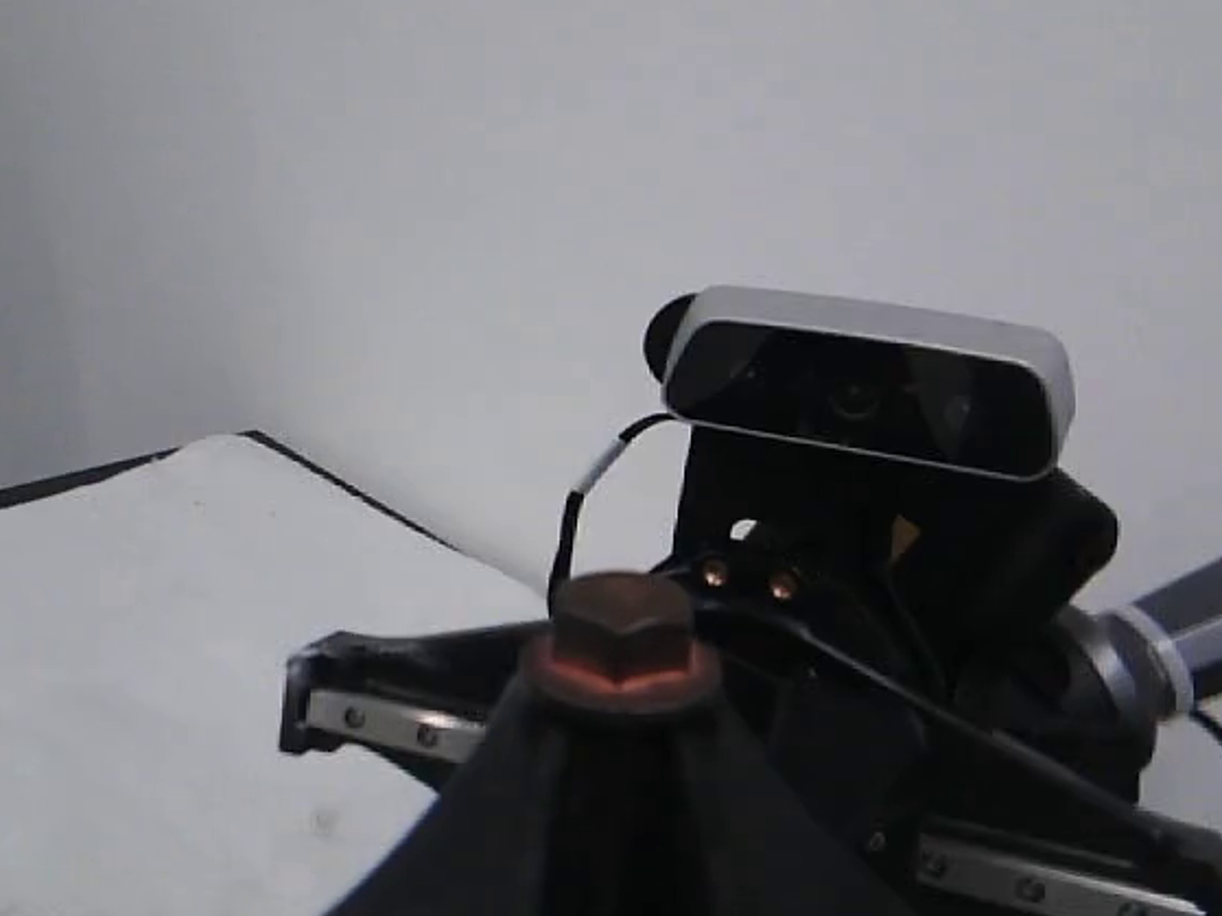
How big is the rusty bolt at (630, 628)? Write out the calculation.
Physical span ~ 1.4 cm
Edge pixels: (551, 628), (691, 628)
Apparent span = 691 - 551 = 140 px
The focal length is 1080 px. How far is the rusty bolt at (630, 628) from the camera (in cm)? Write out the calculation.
Depth = focal length * physical span / apparent span = 1080 * 1.4 / 140 = 10.8 cm
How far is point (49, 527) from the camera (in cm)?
65.6
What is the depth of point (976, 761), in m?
0.172
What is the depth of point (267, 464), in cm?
83.1
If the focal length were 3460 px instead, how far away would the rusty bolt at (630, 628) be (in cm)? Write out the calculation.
Depth = focal length * physical span / apparent span = 3460 * 1.4 / 140 = 34.6 cm
